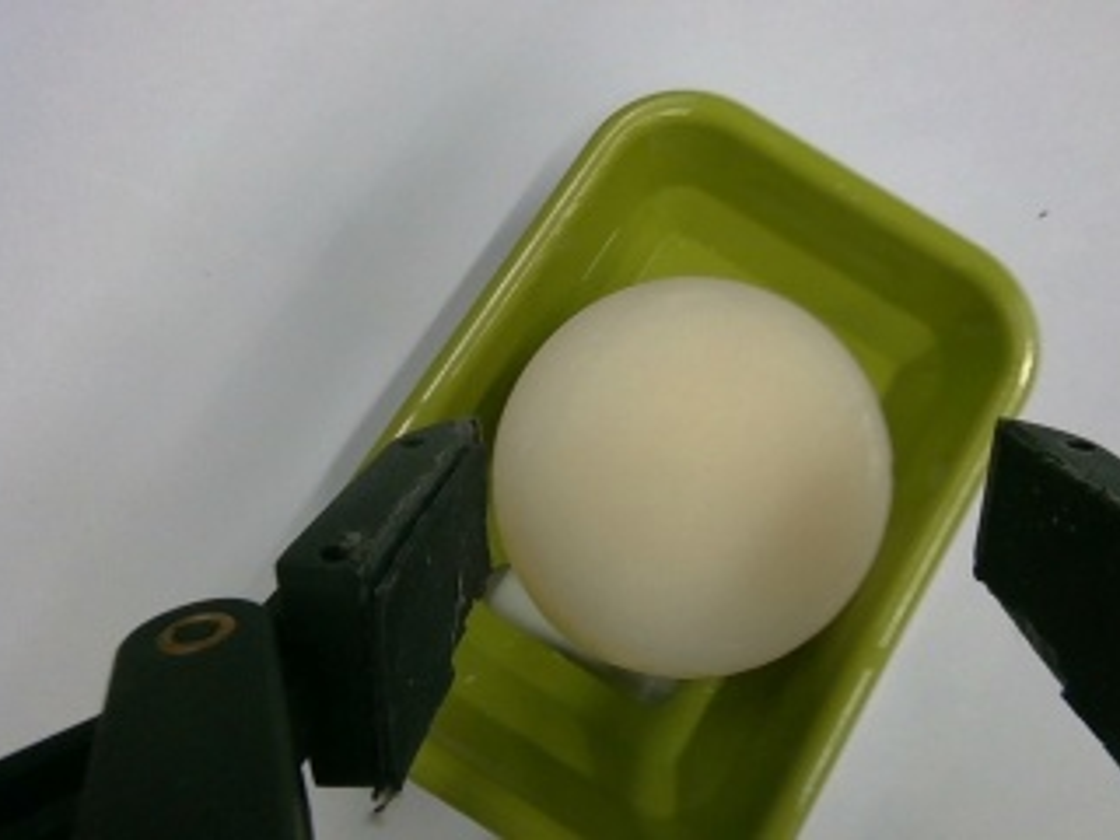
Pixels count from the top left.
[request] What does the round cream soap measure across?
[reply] 2.6 in
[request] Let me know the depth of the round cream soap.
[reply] 4.7 in
